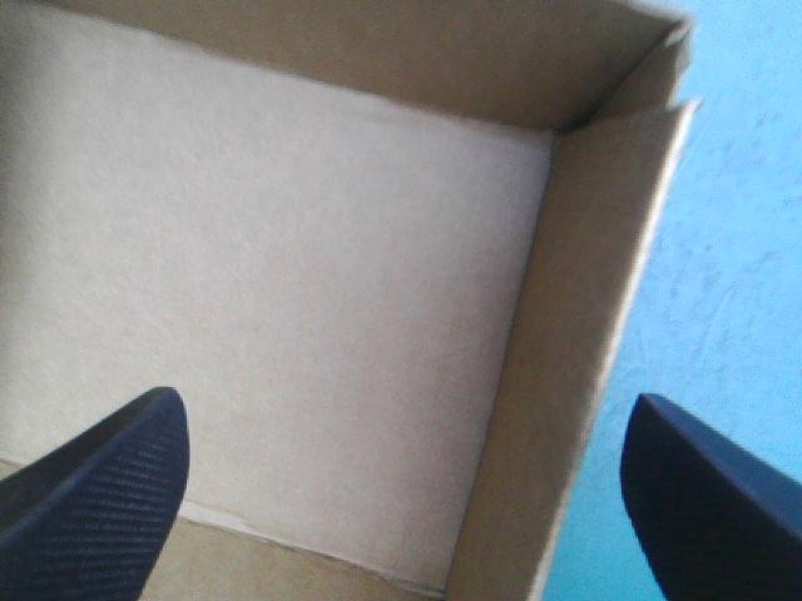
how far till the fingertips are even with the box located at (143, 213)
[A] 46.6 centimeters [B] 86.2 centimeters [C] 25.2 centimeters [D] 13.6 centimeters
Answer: D
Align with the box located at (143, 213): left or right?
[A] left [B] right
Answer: A
